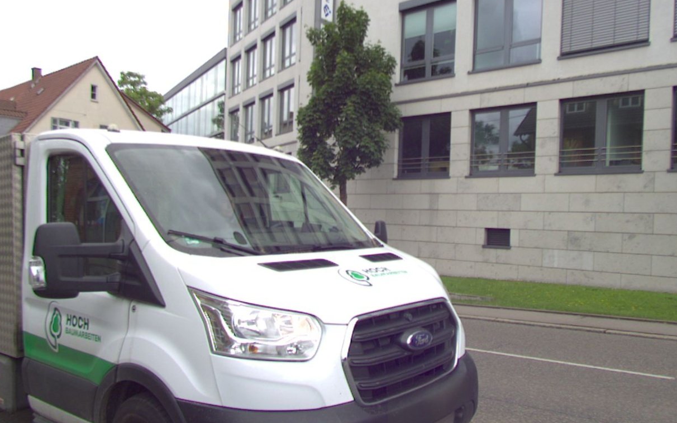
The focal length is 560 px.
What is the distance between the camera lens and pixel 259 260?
3.67m

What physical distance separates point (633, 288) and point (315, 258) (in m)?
12.4

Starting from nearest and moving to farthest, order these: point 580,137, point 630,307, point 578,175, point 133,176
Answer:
point 133,176, point 630,307, point 578,175, point 580,137

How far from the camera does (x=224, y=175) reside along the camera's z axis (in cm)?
497

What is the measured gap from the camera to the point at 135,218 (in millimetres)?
5189

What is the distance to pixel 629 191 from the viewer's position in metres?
14.0

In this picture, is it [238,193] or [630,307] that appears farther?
[630,307]

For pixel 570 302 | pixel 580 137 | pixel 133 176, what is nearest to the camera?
pixel 133 176

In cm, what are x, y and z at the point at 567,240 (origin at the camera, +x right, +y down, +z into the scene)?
(613, 77, 1499)

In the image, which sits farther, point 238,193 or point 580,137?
point 580,137

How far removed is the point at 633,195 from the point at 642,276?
197 cm

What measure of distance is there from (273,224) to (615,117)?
45.1 ft

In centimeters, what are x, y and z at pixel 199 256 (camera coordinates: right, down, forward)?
(-88, 27, 349)

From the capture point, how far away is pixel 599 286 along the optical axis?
14.4 meters

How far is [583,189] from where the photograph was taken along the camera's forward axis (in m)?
14.8

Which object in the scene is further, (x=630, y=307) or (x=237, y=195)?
(x=630, y=307)

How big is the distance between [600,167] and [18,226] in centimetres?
1687

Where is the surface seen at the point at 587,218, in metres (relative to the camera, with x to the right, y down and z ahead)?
(6.52, 0.18, 14.70)

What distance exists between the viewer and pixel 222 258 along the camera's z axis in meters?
3.55

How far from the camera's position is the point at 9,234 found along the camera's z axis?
139 inches

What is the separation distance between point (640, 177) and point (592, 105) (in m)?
3.32

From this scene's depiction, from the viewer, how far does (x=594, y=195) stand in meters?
14.6

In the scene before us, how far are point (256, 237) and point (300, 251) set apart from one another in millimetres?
486
